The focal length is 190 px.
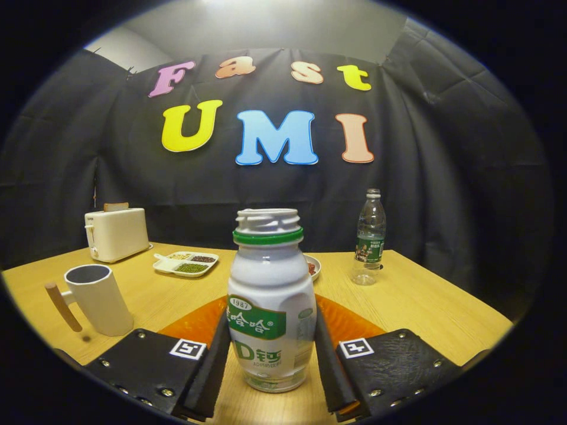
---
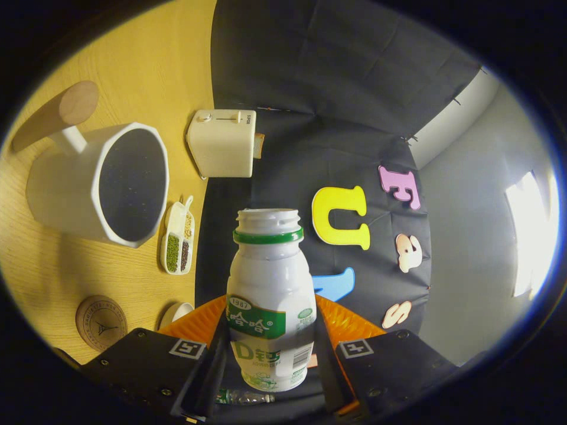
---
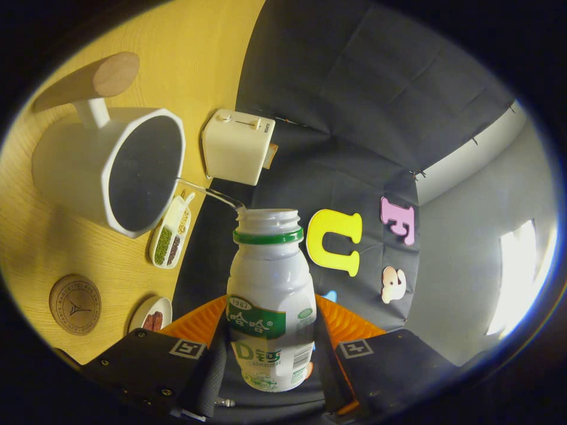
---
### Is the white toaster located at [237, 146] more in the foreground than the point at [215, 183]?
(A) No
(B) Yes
(B) Yes

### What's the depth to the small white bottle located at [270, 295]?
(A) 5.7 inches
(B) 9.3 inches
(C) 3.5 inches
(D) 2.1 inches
(C) 3.5 inches

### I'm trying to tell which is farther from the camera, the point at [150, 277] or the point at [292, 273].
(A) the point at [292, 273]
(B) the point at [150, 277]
(B) the point at [150, 277]

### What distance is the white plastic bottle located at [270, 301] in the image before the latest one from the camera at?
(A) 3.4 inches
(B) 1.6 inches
(A) 3.4 inches

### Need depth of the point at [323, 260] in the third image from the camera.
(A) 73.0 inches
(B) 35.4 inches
(B) 35.4 inches

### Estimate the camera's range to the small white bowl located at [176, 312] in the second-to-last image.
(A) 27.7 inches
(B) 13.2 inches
(B) 13.2 inches

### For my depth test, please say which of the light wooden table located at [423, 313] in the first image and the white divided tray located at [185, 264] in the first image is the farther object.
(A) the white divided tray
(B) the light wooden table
(A) the white divided tray

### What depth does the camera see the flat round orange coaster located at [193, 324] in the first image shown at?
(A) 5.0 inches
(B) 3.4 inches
(B) 3.4 inches

